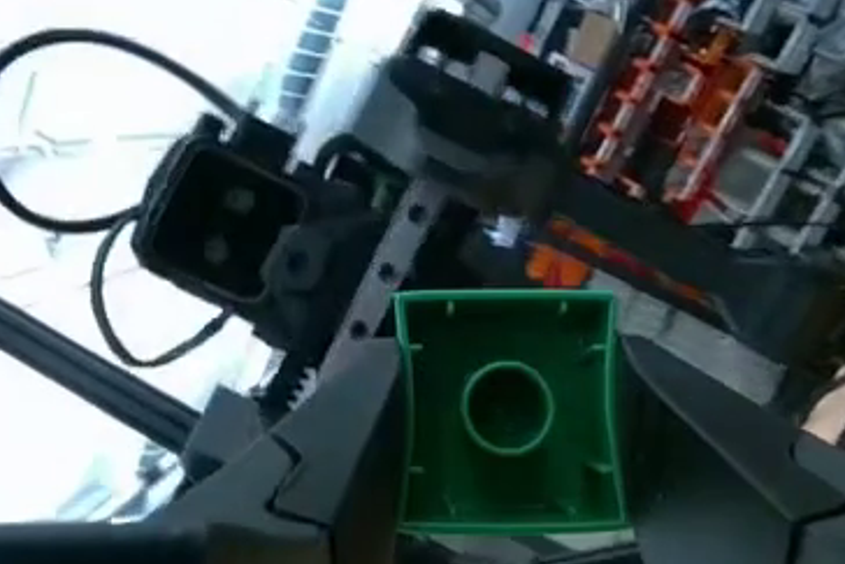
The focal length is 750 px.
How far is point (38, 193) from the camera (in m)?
3.16
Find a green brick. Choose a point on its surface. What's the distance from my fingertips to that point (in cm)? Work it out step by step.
Where the fingertips would meet: at (503, 367), depth: about 10.9 cm
Green brick: at (502, 407), depth: about 10.4 cm
Forward = object depth - fingertip depth = 10.4 - 10.9 = -0.5 cm
Right of the fingertips: about -0.1 cm
Down from the fingertips: about 0.5 cm
Total distance = sqrt(forward^2 + right^2 + down^2) = sqrt((-0.5)^2 + (-0.1)^2 + 0.5^2) = 0.7 cm
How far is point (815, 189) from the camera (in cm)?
200.5
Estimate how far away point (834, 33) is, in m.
1.94
